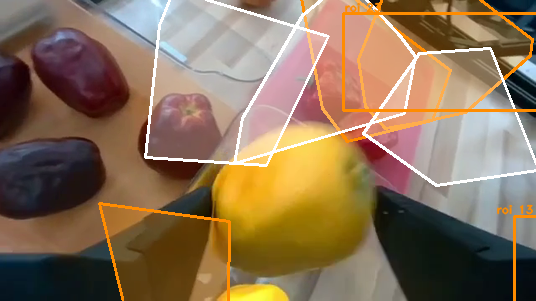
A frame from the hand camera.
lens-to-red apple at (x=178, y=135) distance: 9in
